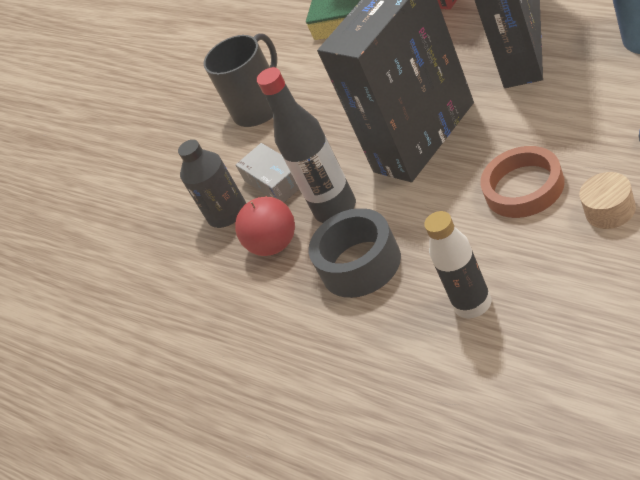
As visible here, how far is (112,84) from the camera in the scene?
1.985 metres

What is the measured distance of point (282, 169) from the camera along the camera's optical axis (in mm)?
1621

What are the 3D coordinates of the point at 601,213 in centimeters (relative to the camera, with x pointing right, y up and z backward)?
(32.2, 3.0, -137.3)

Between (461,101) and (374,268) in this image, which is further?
(461,101)

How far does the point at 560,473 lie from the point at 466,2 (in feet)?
2.726

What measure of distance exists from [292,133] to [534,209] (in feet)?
1.007

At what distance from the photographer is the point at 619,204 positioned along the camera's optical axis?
136.4cm

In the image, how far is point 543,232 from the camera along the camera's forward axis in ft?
4.664

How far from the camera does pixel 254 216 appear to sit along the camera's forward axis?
4.988ft

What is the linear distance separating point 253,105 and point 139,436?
0.541 m

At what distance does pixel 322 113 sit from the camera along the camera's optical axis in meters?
1.729

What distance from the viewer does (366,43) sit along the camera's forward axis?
56.33 inches

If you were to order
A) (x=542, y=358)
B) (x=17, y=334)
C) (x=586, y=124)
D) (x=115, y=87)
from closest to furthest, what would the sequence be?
(x=542, y=358), (x=586, y=124), (x=17, y=334), (x=115, y=87)

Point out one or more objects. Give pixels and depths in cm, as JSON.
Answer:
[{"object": "cylinder", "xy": [607, 200], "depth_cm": 137.3}, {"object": "bottle", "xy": [306, 150], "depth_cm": 147.7}]

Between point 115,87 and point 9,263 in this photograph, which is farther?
point 115,87

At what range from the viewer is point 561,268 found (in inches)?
54.11

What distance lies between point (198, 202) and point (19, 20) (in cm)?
83.9

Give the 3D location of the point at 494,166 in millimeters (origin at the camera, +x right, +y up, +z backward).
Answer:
(217, 91, -1492)
